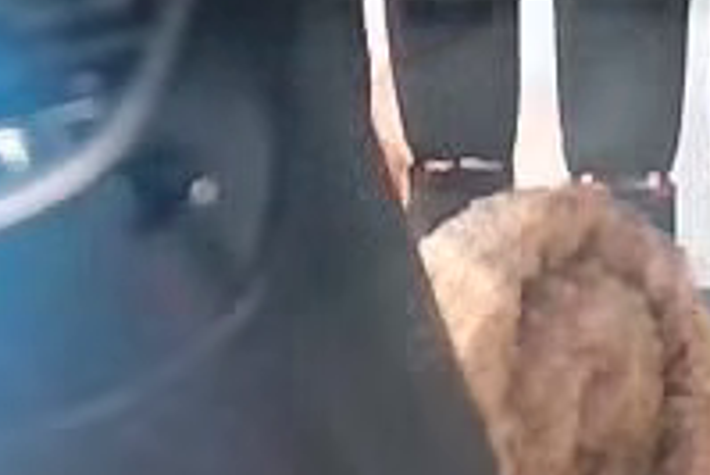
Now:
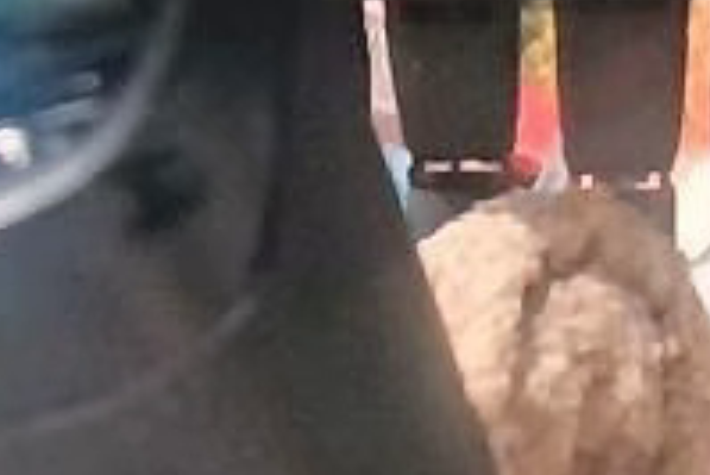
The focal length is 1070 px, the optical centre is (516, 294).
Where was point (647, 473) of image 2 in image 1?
moved
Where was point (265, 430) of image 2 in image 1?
on the gripper
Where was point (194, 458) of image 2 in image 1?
on the gripper
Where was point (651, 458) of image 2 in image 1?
moved
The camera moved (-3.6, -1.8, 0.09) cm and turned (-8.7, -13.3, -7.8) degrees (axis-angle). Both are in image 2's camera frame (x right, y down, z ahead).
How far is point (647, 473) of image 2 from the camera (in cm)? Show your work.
Match in image 1: it moved, so can't triangulate
Estimated depth ≈ 9.2 cm
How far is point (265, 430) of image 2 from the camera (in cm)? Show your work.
Match in image 1: it moves with the camera, so can't triangulate
Estimated depth ≈ 6.3 cm
